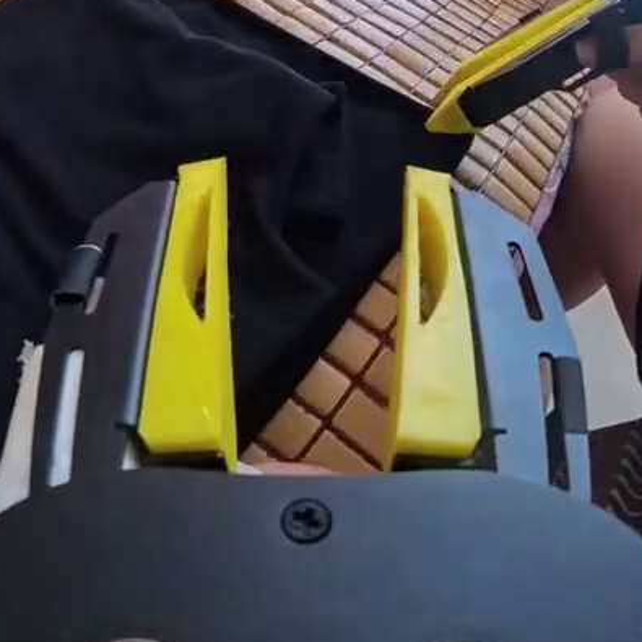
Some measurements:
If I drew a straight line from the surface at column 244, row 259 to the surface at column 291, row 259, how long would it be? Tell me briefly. That's roughly 2.1 centimeters.
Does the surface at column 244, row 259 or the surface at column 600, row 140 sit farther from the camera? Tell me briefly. The surface at column 600, row 140, I'd say.
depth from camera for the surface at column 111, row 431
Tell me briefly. The depth is 6.9 centimeters.
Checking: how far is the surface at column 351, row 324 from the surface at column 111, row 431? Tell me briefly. roughly 14.9 centimeters
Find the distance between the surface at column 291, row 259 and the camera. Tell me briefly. Roughly 20.8 centimeters.
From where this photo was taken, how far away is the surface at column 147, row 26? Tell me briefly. The camera is 23.7 centimeters from the surface at column 147, row 26.
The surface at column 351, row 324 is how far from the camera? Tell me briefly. Depth: 21.0 centimeters.
